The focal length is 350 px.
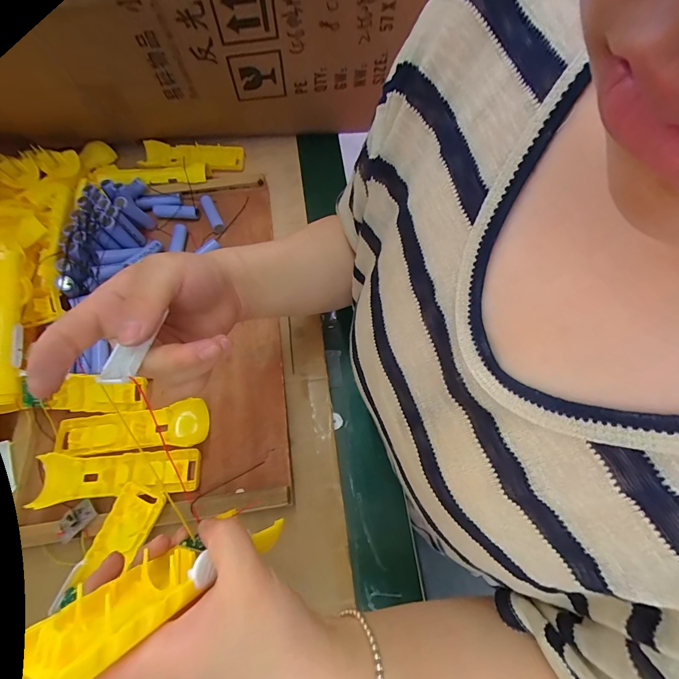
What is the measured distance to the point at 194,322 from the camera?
253 mm

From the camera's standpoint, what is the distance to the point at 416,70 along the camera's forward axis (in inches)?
8.43

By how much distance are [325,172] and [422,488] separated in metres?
0.583

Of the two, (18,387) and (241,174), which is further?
(241,174)

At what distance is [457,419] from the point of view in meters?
0.212

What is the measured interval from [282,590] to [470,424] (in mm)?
144

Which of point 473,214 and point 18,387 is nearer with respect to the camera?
point 473,214

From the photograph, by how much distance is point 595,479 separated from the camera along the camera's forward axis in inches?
6.19

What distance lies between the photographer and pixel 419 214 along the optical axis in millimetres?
227

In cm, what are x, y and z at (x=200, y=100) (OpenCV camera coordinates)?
(-20.0, -34.5, 51.0)

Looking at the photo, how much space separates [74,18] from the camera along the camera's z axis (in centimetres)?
36.8

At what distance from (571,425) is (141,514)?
37.2 cm

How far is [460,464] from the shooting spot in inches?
8.33

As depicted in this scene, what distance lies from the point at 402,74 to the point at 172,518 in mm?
428

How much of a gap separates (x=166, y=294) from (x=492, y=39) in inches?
8.87

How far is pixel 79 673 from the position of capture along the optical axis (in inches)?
5.72

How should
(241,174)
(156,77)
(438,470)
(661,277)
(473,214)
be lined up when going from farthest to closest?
(241,174) > (156,77) > (438,470) > (473,214) > (661,277)

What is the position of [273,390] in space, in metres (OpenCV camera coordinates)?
(-0.080, 0.062, 0.427)

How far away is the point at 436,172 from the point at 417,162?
0.021 m

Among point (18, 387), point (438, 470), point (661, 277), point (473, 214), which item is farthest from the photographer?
point (18, 387)

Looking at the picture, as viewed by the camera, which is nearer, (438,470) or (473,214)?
(473,214)

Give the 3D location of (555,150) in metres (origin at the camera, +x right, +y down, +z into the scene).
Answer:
(0.099, -0.087, 0.163)

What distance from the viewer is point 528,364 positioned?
7.01 inches
